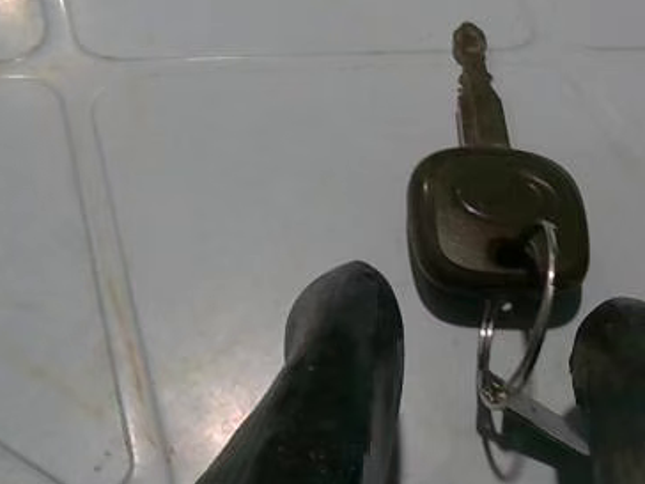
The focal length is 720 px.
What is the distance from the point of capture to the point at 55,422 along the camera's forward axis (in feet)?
0.351

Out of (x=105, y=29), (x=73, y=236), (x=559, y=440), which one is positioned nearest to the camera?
(x=559, y=440)

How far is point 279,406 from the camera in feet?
0.235

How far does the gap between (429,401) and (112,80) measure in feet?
0.288

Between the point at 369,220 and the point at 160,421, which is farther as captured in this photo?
the point at 369,220

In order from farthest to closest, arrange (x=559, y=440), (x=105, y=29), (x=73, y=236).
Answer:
(x=105, y=29) > (x=73, y=236) > (x=559, y=440)

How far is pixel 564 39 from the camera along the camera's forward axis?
0.163m

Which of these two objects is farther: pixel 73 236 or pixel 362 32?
pixel 362 32

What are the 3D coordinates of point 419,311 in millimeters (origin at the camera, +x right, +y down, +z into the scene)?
(16, 12, 120)

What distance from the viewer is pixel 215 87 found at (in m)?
0.148

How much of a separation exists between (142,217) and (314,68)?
4.9 cm

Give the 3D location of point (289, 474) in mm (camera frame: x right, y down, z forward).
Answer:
(-3, 20, 62)

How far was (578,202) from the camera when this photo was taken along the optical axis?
12.3cm

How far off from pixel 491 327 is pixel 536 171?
3.0cm

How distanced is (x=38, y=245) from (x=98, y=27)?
0.176ft

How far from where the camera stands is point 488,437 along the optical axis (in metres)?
0.107

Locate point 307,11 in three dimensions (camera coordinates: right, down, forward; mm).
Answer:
(-3, -50, 162)

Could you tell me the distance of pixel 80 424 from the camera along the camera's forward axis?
10.7cm

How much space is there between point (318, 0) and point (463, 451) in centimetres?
10.6

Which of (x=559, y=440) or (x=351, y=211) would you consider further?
(x=351, y=211)

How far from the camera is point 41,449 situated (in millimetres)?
105

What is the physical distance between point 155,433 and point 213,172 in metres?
0.050

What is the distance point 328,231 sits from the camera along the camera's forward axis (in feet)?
0.421
